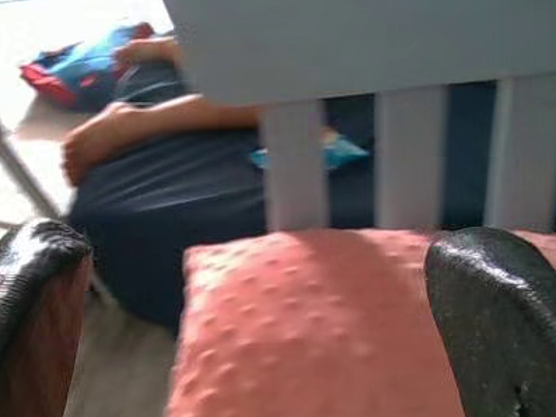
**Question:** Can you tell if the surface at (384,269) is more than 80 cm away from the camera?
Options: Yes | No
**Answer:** No

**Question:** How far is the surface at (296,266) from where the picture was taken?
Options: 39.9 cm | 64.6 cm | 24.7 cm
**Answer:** 39.9 cm

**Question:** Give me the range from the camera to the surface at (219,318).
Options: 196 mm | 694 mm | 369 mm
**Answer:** 369 mm

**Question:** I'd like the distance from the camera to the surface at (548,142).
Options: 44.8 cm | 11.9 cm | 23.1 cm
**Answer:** 44.8 cm

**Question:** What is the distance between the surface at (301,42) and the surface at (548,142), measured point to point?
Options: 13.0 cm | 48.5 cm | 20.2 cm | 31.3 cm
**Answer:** 20.2 cm

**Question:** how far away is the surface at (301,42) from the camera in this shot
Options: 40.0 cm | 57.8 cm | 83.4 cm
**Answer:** 40.0 cm

